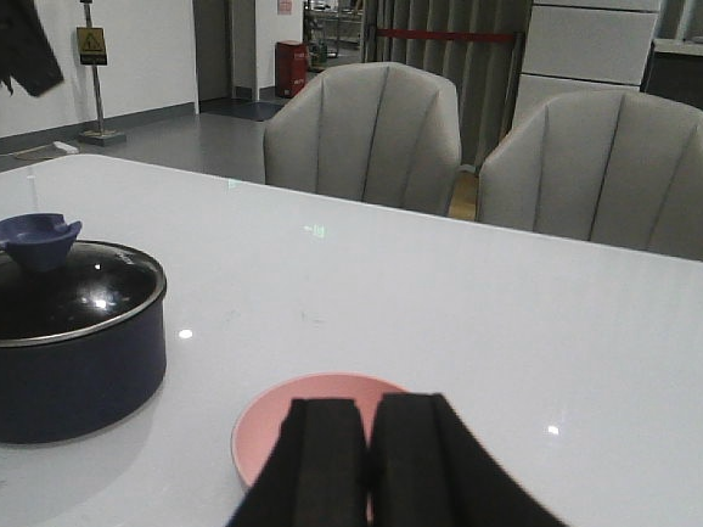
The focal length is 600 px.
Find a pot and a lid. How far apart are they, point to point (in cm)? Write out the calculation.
Pot: pixel (67, 343), depth ≈ 40.0 cm
Lid: pixel (21, 307), depth ≈ 42.2 cm
Offset in the image plane ≈ 4.9 cm
Depth offset = 42.2 - 40.0 = 2.2 cm
Straight-line distance = √(offset in the image plane² + depth offset²) = √(4.9² + 2.2²) = 5.4 cm
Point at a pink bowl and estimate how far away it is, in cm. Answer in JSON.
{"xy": [256, 431], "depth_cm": 40.0}
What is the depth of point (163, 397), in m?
0.486
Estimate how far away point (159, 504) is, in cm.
38.8
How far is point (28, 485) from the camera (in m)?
0.395
